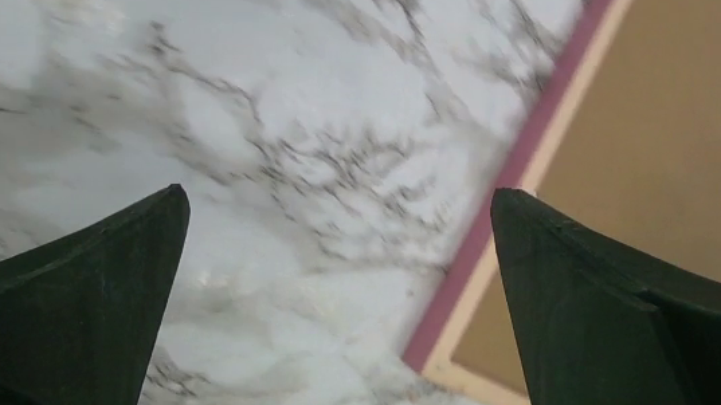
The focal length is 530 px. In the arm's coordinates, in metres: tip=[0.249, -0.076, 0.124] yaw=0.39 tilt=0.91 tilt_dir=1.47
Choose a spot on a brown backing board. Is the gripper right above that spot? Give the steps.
Brown backing board: at (670, 137)
Going straight down, the gripper lands at: (226, 155)
Gap right in the image ≈ 0.349 m
Gap up in the image ≈ -0.011 m (measured in the arm's xy plane; from this camera angle, the point appears above the landing spot)
Image right, in the arm's axes = (cos(yaw), sin(yaw)) = (cos(0.39), sin(0.39)) = (0.925, 0.380)
Image up, in the arm's axes = (-sin(yaw), cos(yaw)) = (-0.380, 0.925)
Move = gap right * image right + gap up * image up = 0.349 * (0.925, 0.380) + (-0.011) * (-0.380, 0.925) = (0.327, 0.122) m
New position = tip + move = (0.249, -0.076) + (0.327, 0.122) = (0.576, 0.046) m
Length of the move = sqrt(0.327^2 + 0.122^2) = 0.349 m
Lined up (within 0.02 m)? 0.349 >= 0.02, so no
